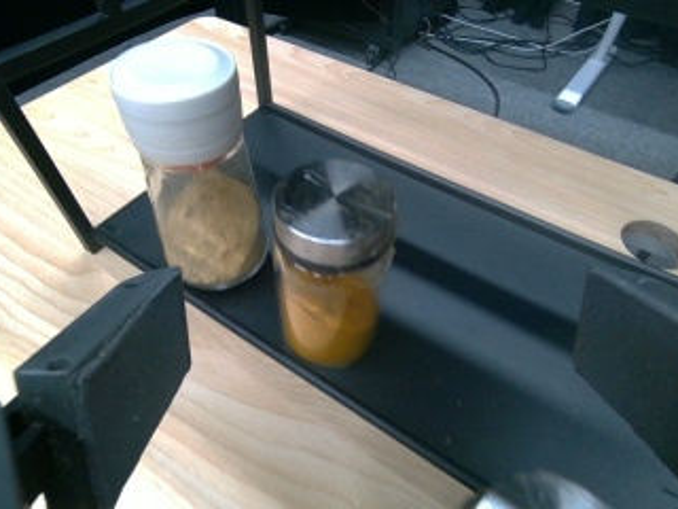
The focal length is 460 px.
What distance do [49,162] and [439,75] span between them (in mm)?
1779

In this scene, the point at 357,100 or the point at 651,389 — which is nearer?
the point at 651,389

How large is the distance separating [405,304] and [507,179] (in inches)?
6.41

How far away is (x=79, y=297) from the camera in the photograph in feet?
0.929

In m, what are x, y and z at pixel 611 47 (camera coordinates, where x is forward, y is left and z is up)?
(1.812, -1.074, 0.815)

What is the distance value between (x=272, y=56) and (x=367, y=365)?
14.58 inches

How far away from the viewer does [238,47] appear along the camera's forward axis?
0.498 meters

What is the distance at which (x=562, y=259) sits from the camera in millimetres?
303

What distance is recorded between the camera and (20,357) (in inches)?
10.09

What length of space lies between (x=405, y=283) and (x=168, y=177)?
151 mm

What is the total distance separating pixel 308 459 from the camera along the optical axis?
227 millimetres

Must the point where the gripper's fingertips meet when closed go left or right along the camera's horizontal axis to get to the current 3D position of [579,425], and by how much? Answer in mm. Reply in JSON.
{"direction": "right", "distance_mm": 114}

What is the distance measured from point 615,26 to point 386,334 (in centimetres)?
202.8

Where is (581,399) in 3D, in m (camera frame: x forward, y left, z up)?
(0.241, -0.127, -0.076)

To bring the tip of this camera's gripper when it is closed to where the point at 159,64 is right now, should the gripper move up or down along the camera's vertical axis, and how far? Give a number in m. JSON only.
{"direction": "up", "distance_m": 0.088}

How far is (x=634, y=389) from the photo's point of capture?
0.270 ft

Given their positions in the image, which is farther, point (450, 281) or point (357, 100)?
point (357, 100)

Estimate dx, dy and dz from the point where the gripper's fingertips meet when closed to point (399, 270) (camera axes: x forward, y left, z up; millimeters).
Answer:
(180, -30, -1)

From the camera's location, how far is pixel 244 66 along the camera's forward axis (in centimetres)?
47.5

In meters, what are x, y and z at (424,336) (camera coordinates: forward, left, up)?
(0.262, -0.049, -0.046)

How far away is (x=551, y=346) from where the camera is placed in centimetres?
26.1

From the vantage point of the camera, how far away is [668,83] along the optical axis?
181.2cm

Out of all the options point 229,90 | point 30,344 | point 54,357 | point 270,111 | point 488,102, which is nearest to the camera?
point 54,357

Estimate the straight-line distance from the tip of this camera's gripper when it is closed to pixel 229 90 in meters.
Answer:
0.122

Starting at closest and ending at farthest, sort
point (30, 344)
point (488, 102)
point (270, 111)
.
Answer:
point (30, 344), point (270, 111), point (488, 102)

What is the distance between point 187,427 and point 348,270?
12.6 cm

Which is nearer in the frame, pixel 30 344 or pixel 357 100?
pixel 30 344
